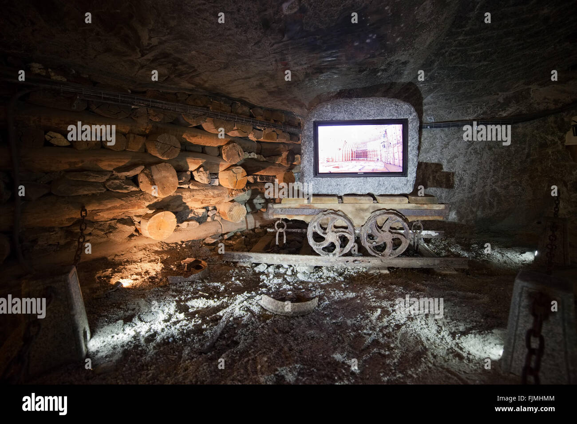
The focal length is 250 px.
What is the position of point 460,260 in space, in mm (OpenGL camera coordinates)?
(2724, -772, -4031)

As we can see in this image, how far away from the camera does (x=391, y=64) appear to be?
4273mm

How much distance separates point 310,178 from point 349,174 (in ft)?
2.27

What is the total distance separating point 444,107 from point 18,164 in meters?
7.80

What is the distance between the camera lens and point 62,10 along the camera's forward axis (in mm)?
2867

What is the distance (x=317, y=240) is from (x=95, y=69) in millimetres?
4814

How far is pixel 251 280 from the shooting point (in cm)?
409

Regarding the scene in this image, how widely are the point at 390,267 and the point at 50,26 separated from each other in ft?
19.0

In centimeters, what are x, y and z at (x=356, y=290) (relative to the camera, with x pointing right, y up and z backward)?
(99, -114, -368)

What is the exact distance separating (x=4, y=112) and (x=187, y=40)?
8.63ft

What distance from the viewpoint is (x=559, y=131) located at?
5348 millimetres

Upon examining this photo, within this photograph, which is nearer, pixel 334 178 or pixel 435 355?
pixel 435 355

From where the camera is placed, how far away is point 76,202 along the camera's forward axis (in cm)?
409

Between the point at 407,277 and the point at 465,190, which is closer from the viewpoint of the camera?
the point at 407,277

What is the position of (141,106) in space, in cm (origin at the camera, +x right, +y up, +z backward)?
(-258, 186, -447)

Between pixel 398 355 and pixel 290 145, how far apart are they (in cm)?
637

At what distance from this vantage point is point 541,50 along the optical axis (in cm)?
400

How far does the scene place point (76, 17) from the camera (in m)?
2.95

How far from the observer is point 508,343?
205 centimetres

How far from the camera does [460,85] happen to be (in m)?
4.93
